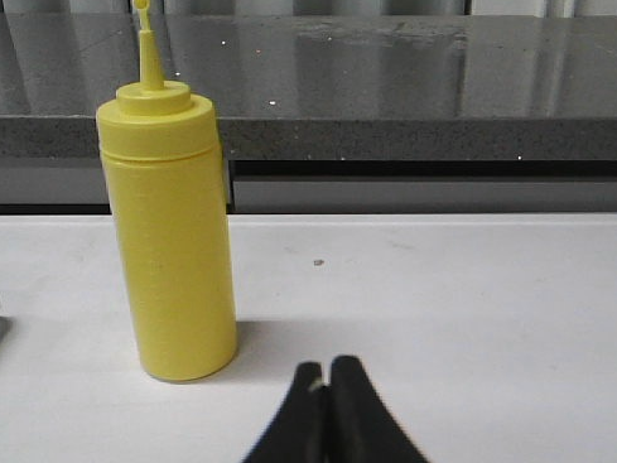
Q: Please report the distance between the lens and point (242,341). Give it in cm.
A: I'd estimate 41.7 centimetres.
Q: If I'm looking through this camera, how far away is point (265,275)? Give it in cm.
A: It's 49.4 centimetres away.
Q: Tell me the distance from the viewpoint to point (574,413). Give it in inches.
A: Close to 13.9 inches.
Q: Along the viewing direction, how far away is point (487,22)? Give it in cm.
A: It's about 97.7 centimetres away.
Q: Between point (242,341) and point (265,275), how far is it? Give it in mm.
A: Approximately 87 millimetres.
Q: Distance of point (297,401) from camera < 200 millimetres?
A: yes
